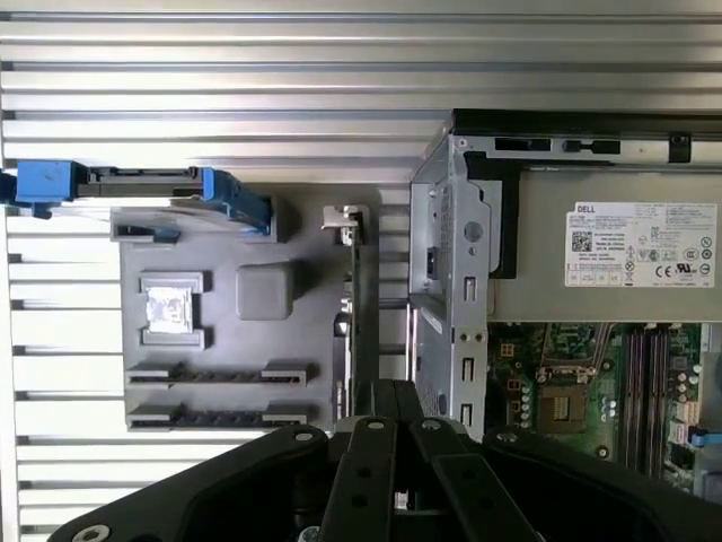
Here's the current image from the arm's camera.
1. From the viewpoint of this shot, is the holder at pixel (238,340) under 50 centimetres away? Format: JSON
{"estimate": true}
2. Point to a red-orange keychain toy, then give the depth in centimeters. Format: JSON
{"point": null, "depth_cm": null}
